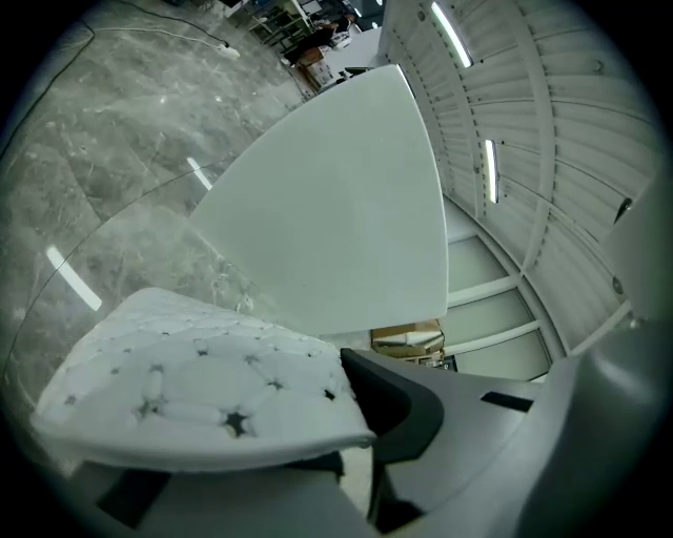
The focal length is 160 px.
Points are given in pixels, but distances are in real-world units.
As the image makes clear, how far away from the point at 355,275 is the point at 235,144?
0.780 metres

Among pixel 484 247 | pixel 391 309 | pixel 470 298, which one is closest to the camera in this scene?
pixel 391 309

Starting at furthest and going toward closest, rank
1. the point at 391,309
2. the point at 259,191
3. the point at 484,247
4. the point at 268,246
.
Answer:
1. the point at 484,247
2. the point at 391,309
3. the point at 268,246
4. the point at 259,191

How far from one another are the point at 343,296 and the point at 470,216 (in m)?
5.476

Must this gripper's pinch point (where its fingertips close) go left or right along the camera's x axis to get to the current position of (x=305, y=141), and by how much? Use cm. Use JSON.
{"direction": "left", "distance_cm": 5.8}

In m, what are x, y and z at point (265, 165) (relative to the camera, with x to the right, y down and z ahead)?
(-0.129, -0.196, 0.242)

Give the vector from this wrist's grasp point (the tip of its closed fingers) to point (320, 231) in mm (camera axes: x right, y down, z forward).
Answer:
(-43, -142, 218)

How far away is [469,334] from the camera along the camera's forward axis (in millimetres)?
2233

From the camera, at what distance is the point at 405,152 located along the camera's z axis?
0.205m

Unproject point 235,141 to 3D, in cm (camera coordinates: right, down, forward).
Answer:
(-45.9, -59.9, 52.2)

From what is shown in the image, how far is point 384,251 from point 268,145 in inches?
12.10

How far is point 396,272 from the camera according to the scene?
380 mm

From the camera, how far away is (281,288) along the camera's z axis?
19.22 inches

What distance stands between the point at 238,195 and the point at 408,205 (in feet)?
1.129

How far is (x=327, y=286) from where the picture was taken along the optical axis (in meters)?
0.451

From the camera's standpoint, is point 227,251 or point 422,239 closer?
point 422,239

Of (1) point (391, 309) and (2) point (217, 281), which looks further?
(1) point (391, 309)

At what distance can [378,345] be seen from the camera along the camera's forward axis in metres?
1.412

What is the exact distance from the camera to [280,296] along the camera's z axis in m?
0.522

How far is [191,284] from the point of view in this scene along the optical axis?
0.343 metres

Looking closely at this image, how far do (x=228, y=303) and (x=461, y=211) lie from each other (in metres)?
6.066

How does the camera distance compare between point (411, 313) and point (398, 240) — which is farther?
point (411, 313)

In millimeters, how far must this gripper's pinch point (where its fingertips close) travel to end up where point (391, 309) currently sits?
434

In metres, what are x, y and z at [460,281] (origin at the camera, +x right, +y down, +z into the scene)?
(2.704, 0.169, 2.983)

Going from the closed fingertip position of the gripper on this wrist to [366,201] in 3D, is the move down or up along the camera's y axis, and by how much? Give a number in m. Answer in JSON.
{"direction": "up", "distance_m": 0.185}

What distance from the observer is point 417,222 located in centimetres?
28.3

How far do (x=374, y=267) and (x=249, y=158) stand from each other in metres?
0.352
